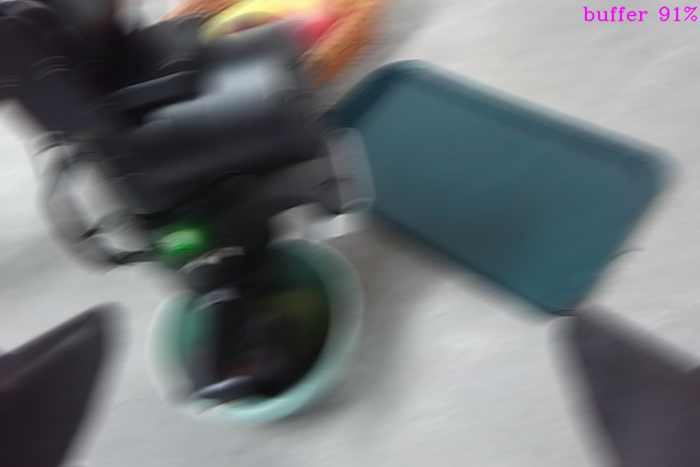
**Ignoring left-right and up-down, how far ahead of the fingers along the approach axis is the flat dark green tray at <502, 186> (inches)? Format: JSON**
{"answer_in": 13.0}

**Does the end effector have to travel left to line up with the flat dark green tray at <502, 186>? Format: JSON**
{"answer": false}

